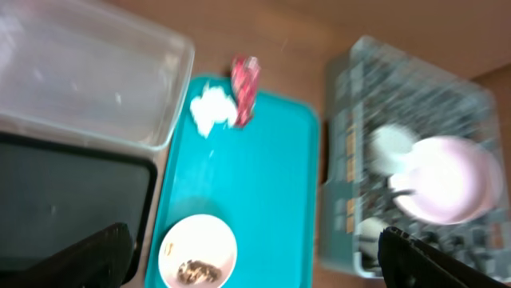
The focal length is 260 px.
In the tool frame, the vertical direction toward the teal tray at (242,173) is down.
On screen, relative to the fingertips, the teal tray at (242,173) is higher.
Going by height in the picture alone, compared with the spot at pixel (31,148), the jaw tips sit lower.
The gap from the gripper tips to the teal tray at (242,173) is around 411 millimeters.
